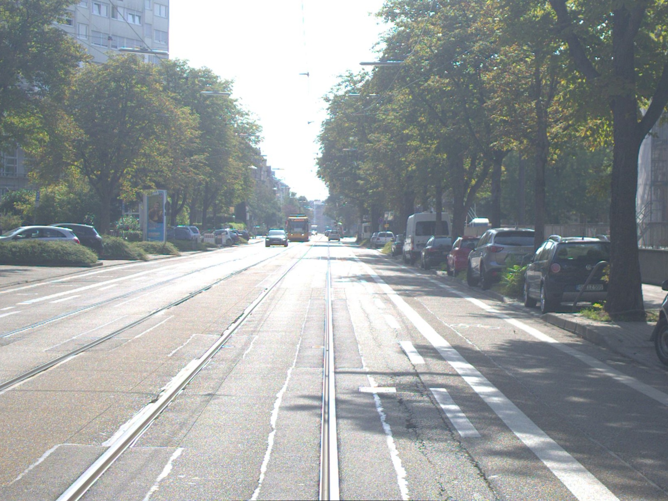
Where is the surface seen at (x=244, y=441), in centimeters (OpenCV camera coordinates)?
(-65, 138, 1042)

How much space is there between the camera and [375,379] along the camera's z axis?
14965mm

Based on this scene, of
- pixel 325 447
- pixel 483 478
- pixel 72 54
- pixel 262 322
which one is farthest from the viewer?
pixel 72 54

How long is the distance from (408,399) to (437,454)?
328 centimetres

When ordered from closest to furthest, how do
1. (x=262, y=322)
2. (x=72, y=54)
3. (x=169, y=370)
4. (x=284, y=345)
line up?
(x=169, y=370), (x=284, y=345), (x=262, y=322), (x=72, y=54)

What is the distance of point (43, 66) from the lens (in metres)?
49.3

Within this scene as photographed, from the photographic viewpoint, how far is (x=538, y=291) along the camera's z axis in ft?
99.4

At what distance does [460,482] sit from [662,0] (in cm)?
1532

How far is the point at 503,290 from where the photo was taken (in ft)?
117

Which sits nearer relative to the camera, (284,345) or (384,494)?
(384,494)

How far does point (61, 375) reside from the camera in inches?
584

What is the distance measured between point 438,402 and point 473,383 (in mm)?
1929

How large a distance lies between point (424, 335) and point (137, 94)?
5656cm

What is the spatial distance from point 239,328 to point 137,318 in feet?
8.09

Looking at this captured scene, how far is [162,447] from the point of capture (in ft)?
33.1

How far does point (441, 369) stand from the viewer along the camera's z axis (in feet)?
52.5

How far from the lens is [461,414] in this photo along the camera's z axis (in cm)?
1206

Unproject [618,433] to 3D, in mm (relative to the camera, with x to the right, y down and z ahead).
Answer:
(2275, 1449, 11448)

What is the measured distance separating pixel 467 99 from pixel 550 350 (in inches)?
1001

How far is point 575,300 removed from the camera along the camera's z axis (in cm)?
2764

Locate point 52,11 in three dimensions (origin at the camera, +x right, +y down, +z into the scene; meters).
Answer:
(-9.78, -8.25, 49.66)

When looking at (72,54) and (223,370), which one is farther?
(72,54)

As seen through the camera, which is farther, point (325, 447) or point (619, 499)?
point (325, 447)
